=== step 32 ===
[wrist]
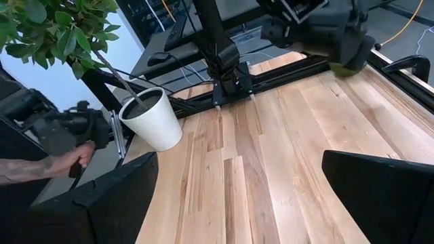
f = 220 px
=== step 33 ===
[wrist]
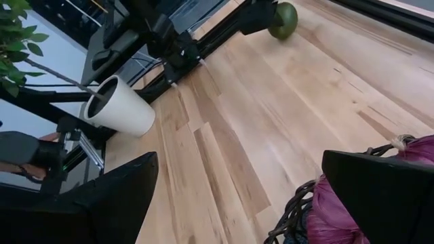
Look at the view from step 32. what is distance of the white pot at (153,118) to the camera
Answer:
Its depth is about 52.9 cm.
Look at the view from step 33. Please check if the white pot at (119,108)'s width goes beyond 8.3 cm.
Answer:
yes
